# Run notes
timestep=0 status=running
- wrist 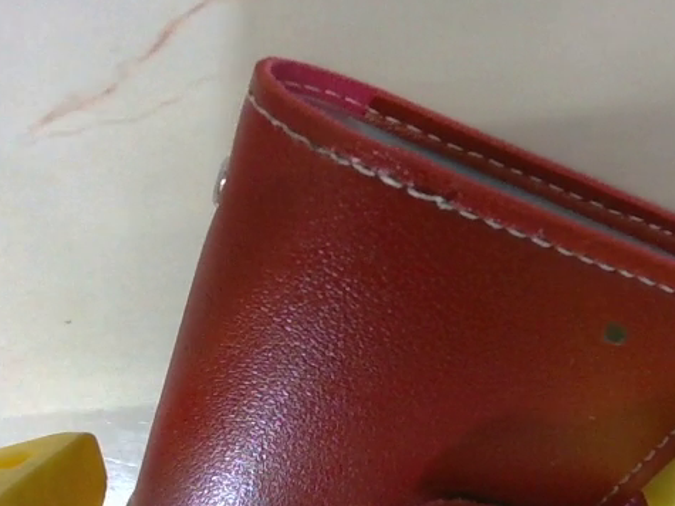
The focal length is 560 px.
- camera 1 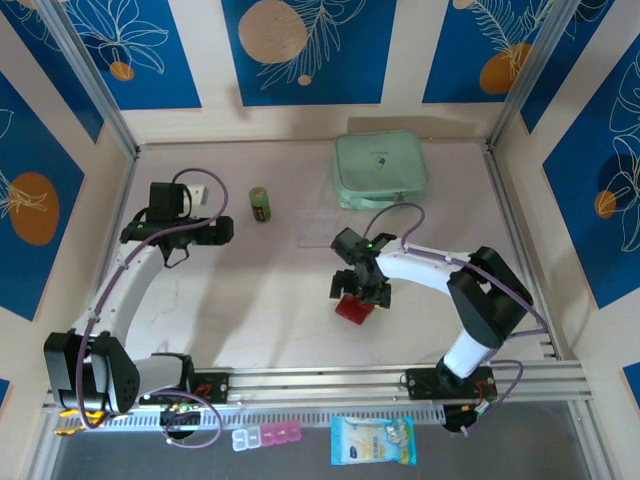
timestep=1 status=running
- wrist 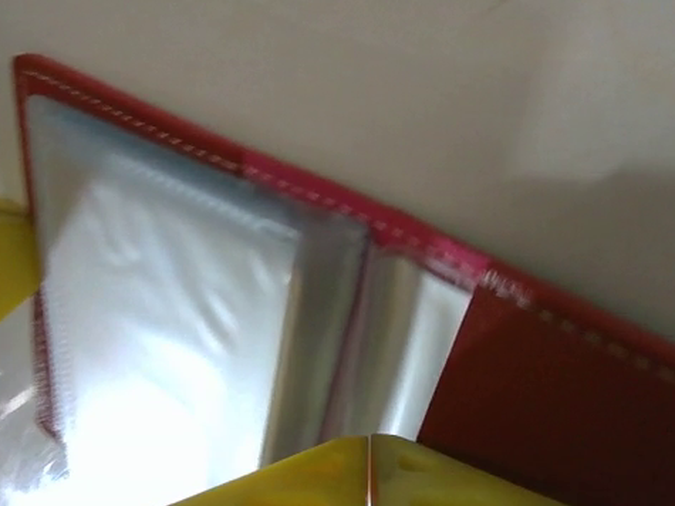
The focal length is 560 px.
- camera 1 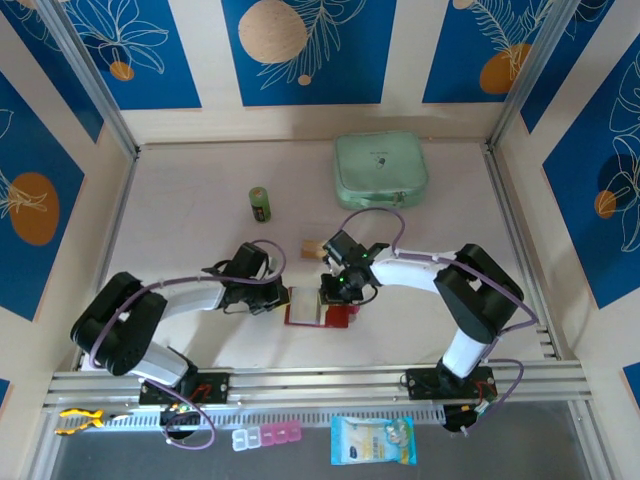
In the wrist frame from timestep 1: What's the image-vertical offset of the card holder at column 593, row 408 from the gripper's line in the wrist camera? Up by 2.2 cm
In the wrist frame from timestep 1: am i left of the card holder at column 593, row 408 Yes
